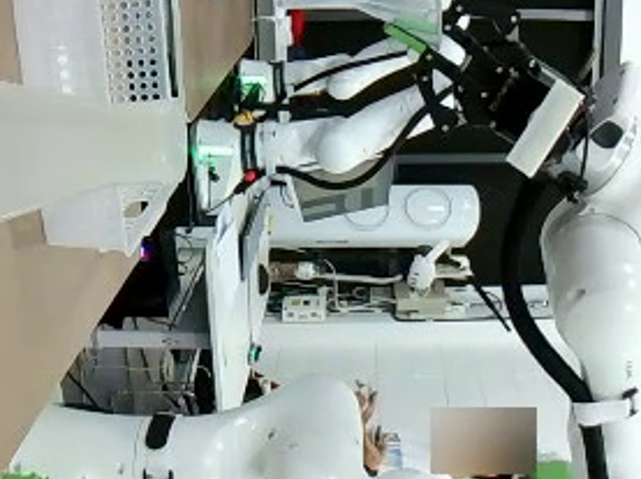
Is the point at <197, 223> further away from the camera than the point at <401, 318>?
No
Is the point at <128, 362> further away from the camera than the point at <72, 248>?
Yes
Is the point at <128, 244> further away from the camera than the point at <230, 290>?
No
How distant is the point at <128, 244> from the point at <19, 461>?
About 0.33 m
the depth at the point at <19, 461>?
About 0.86 m
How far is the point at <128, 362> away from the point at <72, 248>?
About 2.85 m
